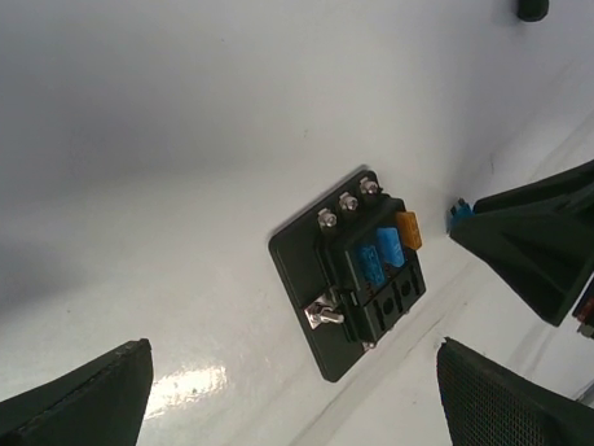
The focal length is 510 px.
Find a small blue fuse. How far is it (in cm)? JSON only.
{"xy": [387, 236], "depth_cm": 22.9}
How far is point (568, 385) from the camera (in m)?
0.50
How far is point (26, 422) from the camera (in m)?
0.09
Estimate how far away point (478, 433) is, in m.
0.12
